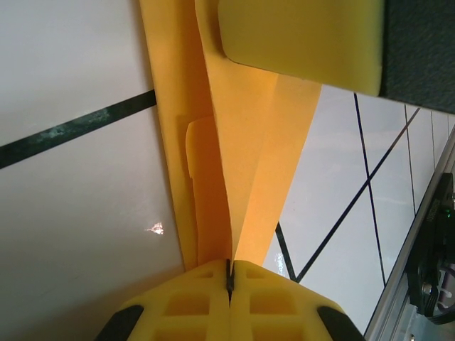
1. In the gripper frame, how far must I translate up or down so I'm aligned with the paper seen at (213, 177)?
(A) 3 centimeters up (B) 3 centimeters down
A
